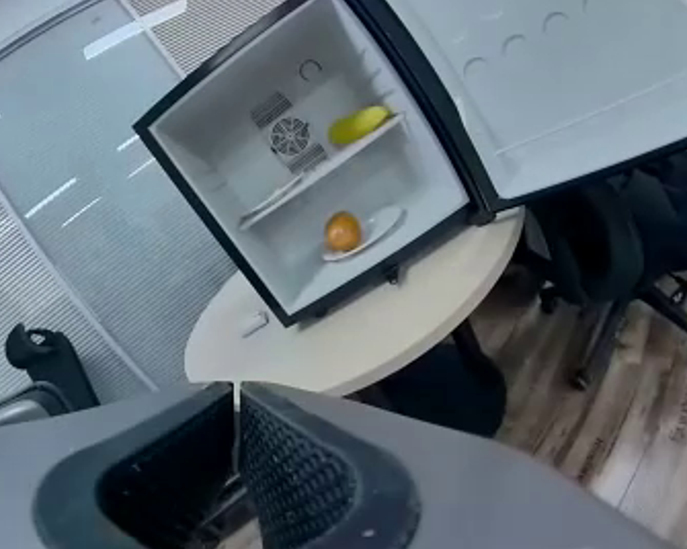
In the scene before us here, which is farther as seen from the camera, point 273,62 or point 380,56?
point 273,62

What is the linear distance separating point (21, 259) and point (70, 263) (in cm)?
25.1

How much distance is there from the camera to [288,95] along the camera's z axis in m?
0.587

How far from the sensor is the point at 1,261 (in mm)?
827

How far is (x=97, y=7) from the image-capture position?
91.7 centimetres

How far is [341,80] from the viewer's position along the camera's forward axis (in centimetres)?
59.1

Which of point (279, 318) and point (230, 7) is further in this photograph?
point (230, 7)

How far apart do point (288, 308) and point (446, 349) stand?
87.3 cm

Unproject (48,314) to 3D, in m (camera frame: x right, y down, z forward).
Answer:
(-1.291, 0.230, 0.973)

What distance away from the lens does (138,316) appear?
3.941 ft

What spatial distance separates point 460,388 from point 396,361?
789mm

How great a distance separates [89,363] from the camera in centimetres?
109.1

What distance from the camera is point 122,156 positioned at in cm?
109.6

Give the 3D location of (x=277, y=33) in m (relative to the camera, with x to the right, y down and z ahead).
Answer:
(-0.078, -0.375, 0.393)

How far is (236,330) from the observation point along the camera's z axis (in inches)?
28.51

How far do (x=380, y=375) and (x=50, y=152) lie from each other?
5.223 ft

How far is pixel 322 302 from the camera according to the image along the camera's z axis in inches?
22.08

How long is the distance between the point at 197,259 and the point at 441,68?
4.157 feet

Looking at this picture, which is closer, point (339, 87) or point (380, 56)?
point (380, 56)

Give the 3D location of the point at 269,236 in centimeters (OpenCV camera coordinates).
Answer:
(-16.6, -8.7, 69.4)

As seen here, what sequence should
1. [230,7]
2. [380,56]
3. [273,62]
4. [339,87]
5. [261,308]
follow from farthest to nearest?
1. [230,7]
2. [261,308]
3. [339,87]
4. [273,62]
5. [380,56]

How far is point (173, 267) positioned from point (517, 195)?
1.325 metres

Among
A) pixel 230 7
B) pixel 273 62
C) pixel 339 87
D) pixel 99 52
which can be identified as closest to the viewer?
pixel 273 62
